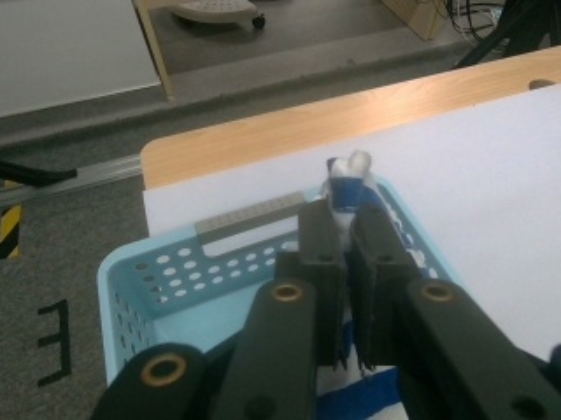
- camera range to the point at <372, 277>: 0.079 m
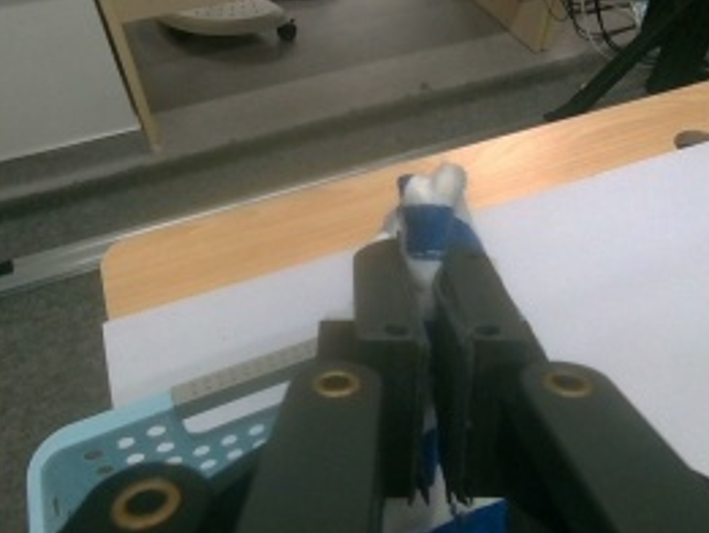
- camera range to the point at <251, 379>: 0.284 m
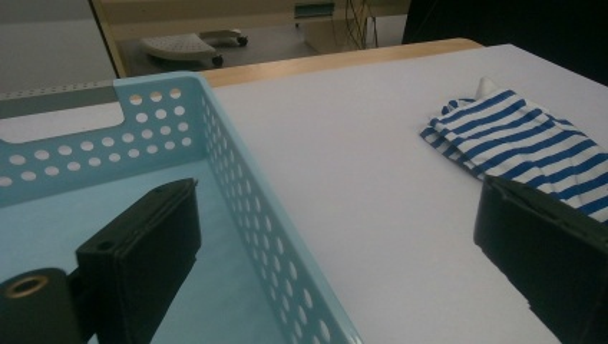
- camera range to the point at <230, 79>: 0.461 m
